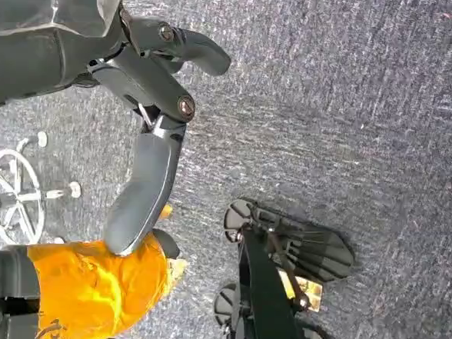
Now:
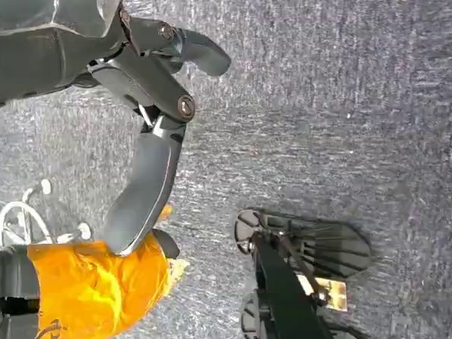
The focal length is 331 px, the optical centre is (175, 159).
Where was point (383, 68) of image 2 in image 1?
[408, 85]
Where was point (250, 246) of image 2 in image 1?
[238, 236]
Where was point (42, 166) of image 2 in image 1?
[41, 117]
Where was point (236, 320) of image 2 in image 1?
[210, 300]
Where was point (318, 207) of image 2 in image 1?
[312, 210]
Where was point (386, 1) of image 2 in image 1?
[428, 14]
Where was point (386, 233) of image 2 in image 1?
[372, 247]
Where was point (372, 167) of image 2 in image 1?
[373, 182]
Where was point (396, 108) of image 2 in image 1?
[412, 127]
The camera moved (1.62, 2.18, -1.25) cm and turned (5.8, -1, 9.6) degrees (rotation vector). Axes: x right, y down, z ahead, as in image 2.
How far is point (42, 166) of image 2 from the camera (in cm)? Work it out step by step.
Same point in image 1: (41, 117)
Lens distortion: small
With the camera's turn undone = (41, 117) rotated by (-5.8, 1, -9.6) degrees = (46, 173)
Shift in y = 173 - 166 = 7 px, too small to triangulate
Estimated depth ≈ 101.0 cm
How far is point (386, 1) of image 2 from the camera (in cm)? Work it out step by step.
Same point in image 1: (428, 14)
Lens distortion: too large to triangulate
Estimated depth ≈ 49.6 cm
